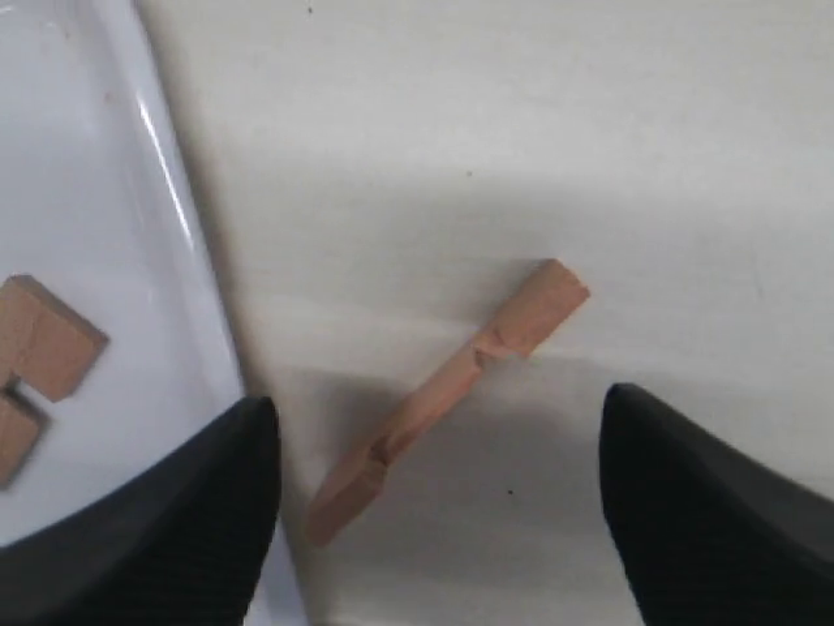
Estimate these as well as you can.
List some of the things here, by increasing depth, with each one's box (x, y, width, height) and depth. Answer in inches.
brown wooden block: [473, 260, 117, 97], 4.7 in
brown wooden stick: [306, 260, 283, 285], 4.7 in
brown wooden block: [306, 449, 82, 96], 5.0 in
white plastic tray: [0, 0, 306, 626], 5.9 in
brown wooden block: [0, 275, 107, 127], 5.9 in

